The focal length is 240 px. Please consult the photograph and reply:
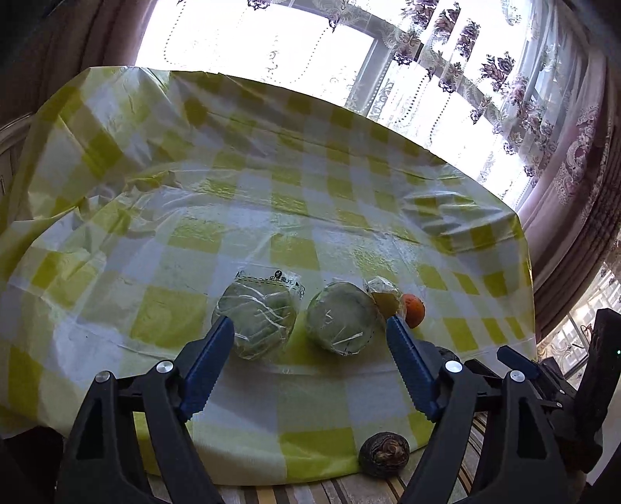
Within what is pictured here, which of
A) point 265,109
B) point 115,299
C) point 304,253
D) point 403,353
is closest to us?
point 403,353

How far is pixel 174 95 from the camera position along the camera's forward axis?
0.352 meters

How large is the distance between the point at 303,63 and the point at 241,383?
64.7cm

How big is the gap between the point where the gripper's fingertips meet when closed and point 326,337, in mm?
54

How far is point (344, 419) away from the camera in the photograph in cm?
15.1

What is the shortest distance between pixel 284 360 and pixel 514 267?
0.532 metres

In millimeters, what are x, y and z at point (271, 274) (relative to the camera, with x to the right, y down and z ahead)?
(-42, 17, 241)

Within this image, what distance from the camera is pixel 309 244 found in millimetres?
302

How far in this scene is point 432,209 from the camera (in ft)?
1.702

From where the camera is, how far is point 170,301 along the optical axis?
6.81 inches

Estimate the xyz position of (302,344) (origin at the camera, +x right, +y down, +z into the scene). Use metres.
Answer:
(-0.008, 0.073, 0.192)

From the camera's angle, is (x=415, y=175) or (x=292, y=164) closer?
(x=292, y=164)

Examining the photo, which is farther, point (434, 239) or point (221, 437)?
point (434, 239)

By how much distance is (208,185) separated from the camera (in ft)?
1.066

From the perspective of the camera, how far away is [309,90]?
0.548 m

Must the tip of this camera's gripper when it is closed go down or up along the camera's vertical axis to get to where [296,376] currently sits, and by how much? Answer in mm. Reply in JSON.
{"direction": "down", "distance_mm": 57}

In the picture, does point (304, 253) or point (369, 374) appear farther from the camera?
point (304, 253)

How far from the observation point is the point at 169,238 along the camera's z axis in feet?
0.732

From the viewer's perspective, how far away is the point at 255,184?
14.88 inches

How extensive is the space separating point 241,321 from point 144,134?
14.54 inches

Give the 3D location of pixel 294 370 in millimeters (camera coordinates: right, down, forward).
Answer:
(-14, 88, 171)

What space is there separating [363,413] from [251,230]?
0.759 ft

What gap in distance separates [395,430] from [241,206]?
315 mm

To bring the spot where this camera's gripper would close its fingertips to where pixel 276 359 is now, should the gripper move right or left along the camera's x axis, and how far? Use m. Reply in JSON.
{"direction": "left", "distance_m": 0.028}

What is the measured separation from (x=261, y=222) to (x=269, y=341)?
0.623ft

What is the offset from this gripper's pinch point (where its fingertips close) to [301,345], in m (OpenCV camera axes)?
(-0.008, 0.039, 0.061)

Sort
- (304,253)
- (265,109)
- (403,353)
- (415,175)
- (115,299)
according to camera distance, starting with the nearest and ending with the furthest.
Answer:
(403,353)
(115,299)
(304,253)
(265,109)
(415,175)
